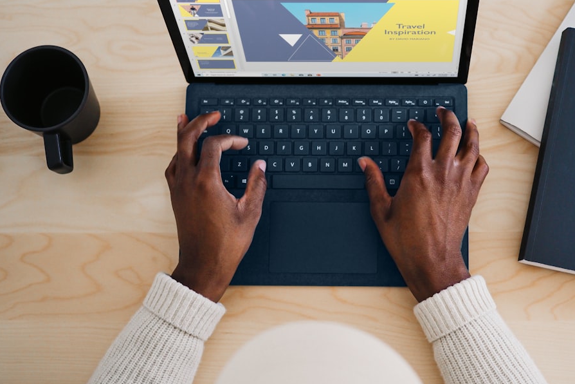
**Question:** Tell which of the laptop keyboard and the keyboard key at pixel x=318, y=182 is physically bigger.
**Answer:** The laptop keyboard.

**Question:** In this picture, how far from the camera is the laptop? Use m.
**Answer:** Approximately 0.70m.

